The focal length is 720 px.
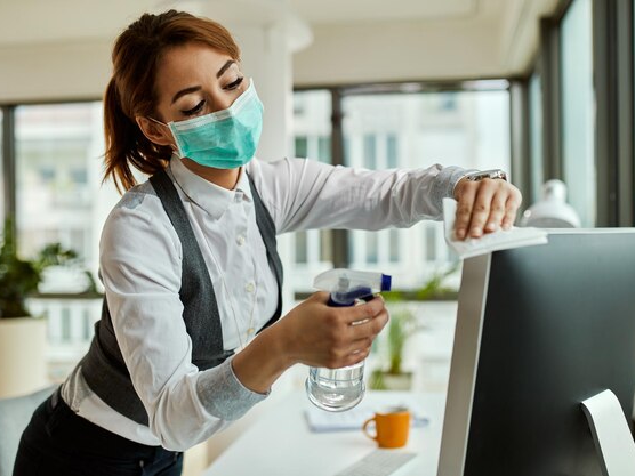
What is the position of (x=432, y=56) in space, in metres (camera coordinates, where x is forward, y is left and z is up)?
(4.92, -0.79, 1.24)

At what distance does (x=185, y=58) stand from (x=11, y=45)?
484 cm

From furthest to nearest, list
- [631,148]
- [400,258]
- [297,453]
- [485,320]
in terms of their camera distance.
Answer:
[400,258] > [631,148] > [297,453] > [485,320]

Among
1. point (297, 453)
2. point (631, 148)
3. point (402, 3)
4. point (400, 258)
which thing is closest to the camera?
point (297, 453)

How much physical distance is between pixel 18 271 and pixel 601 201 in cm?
376

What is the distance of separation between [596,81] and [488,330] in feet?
6.04

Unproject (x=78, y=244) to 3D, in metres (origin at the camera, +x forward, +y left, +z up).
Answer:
(5.73, 1.89, -0.05)

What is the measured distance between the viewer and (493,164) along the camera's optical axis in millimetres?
5189

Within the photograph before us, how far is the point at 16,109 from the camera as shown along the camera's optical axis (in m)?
5.61

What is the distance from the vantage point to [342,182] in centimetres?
132

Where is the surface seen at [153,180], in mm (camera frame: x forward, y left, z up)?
(1172, 266, 93)

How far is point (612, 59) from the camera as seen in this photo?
2280 mm

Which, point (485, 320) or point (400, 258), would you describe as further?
point (400, 258)

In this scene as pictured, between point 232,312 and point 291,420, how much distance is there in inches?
28.0

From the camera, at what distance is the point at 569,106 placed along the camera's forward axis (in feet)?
11.0

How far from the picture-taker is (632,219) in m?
2.20

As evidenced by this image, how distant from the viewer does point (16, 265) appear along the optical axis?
472cm

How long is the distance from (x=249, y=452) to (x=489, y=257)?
3.31 feet

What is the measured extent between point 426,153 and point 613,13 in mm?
3045

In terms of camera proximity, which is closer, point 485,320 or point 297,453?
point 485,320

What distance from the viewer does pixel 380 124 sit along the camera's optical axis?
17.2 ft

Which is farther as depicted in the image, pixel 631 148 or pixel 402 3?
pixel 402 3

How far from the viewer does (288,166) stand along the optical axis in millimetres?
1347
